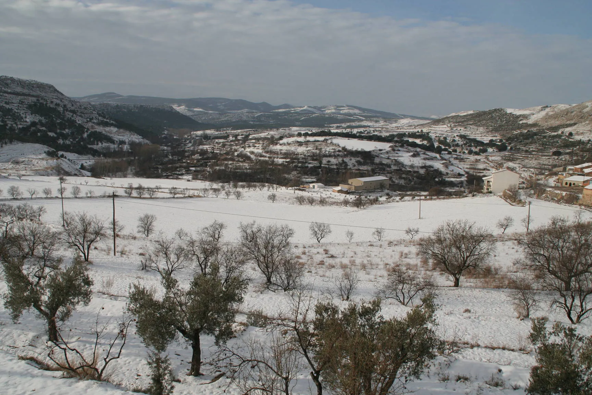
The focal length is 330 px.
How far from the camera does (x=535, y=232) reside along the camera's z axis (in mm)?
28750

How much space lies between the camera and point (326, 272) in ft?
85.8

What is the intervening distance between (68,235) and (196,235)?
1475cm

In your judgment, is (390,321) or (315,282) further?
(315,282)

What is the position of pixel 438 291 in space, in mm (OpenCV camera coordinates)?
(9145, 6049, 21406)

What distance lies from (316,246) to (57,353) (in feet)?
85.9

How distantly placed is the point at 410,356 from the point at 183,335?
677 centimetres

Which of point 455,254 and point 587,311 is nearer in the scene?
point 587,311

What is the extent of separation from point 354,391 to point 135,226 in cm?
4045

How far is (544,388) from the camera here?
8391mm

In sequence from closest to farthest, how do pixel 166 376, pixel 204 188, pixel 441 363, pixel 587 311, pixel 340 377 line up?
1. pixel 340 377
2. pixel 166 376
3. pixel 441 363
4. pixel 587 311
5. pixel 204 188

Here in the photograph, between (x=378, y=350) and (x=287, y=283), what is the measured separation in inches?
561

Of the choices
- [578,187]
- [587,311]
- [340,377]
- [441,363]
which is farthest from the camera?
[578,187]

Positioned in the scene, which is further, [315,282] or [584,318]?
[315,282]

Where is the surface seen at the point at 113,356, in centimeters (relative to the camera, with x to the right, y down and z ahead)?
(-681, 591, 1245)

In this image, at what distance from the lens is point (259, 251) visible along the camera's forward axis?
23953mm

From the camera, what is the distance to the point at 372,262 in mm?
29406

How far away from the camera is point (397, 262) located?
95.5ft

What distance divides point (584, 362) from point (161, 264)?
83.0 ft

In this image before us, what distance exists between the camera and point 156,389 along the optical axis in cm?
878

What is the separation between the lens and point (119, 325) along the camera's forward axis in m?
13.2

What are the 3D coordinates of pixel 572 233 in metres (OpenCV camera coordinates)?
(25.88, 3.35, 31.28)

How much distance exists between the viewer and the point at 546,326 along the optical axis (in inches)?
631
